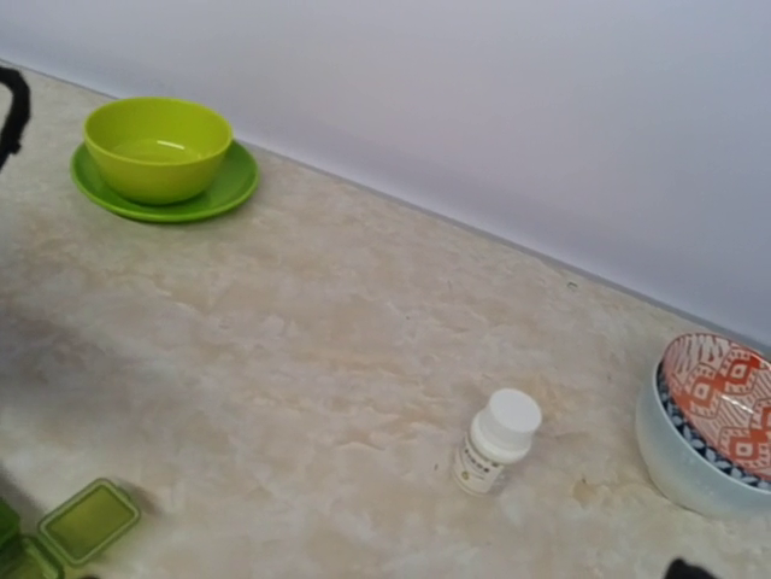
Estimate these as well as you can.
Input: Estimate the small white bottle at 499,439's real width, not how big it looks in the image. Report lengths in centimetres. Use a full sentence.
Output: The estimated width of the small white bottle at 499,439 is 3.2 centimetres.
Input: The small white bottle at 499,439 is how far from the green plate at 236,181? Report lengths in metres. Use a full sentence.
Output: Taking depth into account, the green plate at 236,181 and the small white bottle at 499,439 are 0.305 metres apart.
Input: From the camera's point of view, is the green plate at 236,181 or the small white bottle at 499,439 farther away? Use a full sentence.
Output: Between the small white bottle at 499,439 and the green plate at 236,181, the object deeper in the scene is the green plate.
